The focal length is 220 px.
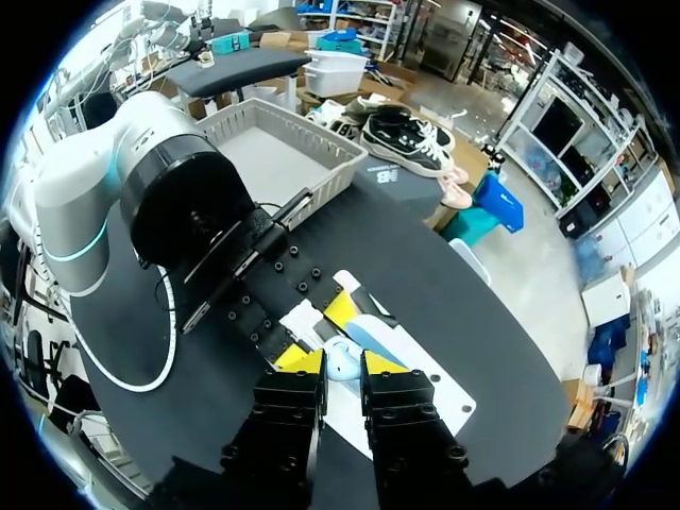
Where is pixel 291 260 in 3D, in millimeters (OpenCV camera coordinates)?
(-33, -4, 139)

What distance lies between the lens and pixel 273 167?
0.39 metres

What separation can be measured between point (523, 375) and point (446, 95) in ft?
13.54

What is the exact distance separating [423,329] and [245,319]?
25.3 cm

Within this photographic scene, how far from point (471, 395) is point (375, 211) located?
34.6 centimetres

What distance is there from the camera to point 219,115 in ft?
1.15

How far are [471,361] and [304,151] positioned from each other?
49.1 cm

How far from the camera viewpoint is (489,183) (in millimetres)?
1000

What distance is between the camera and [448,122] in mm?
1528

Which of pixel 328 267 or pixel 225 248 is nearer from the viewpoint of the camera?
pixel 225 248

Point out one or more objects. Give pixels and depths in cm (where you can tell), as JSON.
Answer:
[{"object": "case", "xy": [340, 355]}, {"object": "grey basket", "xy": [278, 156], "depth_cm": 40.8}]

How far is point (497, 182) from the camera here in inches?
40.43

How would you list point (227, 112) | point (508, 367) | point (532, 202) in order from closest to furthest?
point (508, 367) → point (227, 112) → point (532, 202)

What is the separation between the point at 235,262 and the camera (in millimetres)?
131

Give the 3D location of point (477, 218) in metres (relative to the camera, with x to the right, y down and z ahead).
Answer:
(0.711, -0.259, 1.030)

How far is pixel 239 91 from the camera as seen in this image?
2.691 ft

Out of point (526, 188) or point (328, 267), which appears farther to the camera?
point (526, 188)

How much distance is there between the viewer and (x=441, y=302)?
1.056 feet
